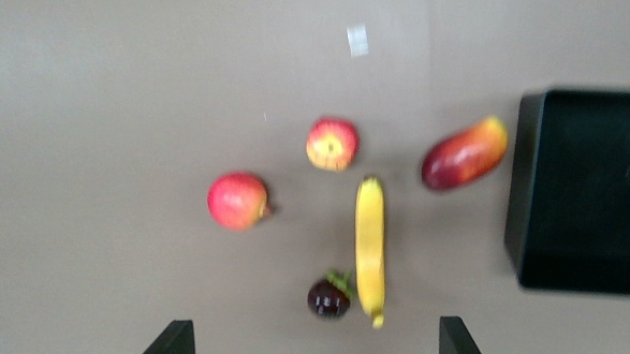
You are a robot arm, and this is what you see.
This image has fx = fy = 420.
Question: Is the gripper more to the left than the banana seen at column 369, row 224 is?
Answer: yes

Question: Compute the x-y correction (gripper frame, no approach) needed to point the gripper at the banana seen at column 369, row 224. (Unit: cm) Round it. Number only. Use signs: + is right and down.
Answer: (4, 4)

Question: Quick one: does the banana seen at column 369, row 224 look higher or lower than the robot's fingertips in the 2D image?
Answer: higher

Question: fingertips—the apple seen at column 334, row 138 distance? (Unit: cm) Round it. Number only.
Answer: 36

